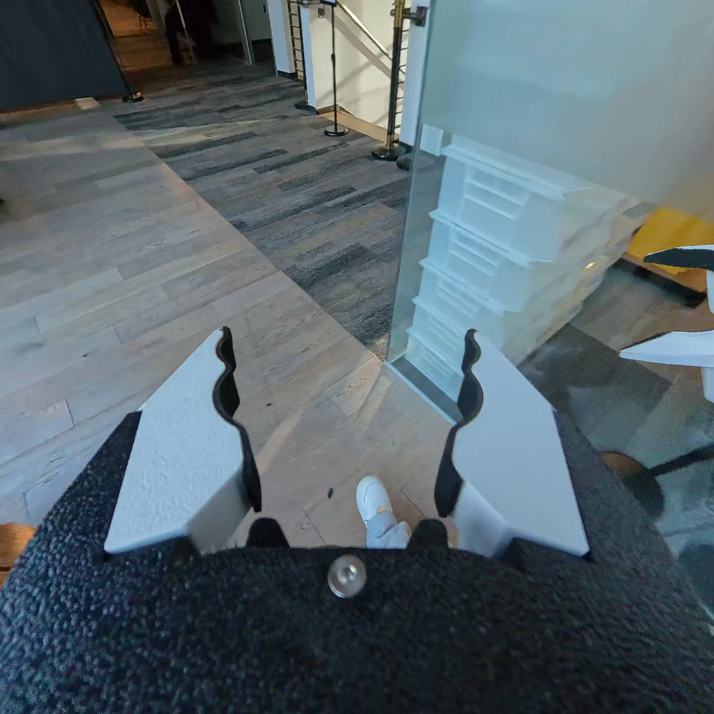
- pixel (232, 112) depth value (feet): 12.3
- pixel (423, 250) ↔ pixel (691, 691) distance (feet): 3.6
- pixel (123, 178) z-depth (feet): 8.6
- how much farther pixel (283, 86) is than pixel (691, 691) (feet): 14.5
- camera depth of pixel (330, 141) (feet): 10.4
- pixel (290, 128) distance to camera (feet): 11.1
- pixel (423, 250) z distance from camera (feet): 3.4
